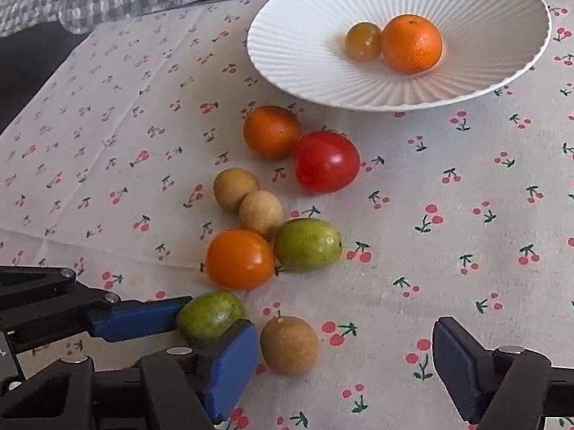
Between the ribbed white plate and the green fruit at (308, 243), the one that comes first in depth is the green fruit.
The depth of the orange tomato at (240, 260) is twenty-four centimetres.
Measured in 3D, the distance from the red tomato at (326, 155) to the ribbed white plate at (491, 19) is seventeen centimetres.
The red tomato at (326, 155) has a width of four centimetres.
